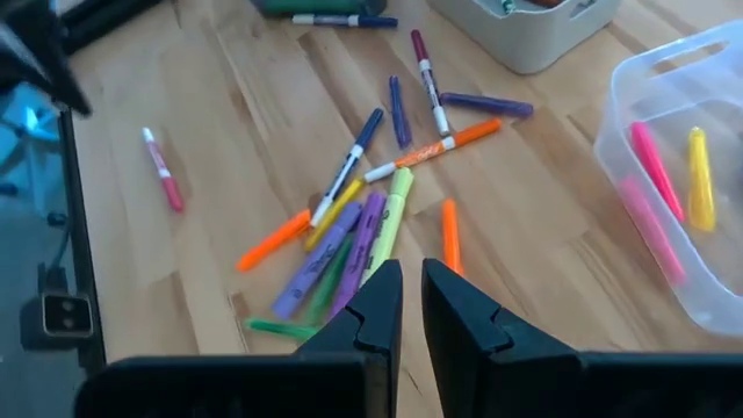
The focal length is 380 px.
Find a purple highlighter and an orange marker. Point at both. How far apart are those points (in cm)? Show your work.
Purple highlighter: pixel (287, 302), depth ~ 32.4 cm
Orange marker: pixel (295, 226), depth ~ 35.6 cm
Gap across the image ~ 6.3 cm
Depth gap = 35.6 - 32.4 = 3.2 cm
Straight-line distance = sqrt(gap across the image**2 + depth gap**2) = sqrt(6.3**2 + 3.2**2) = 7.1 cm
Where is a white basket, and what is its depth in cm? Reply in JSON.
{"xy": [529, 36], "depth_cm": 32.1}
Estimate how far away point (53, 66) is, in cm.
28.2
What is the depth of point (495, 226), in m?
0.320
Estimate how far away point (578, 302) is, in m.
0.284
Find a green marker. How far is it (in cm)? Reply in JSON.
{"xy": [383, 245], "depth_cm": 32.3}
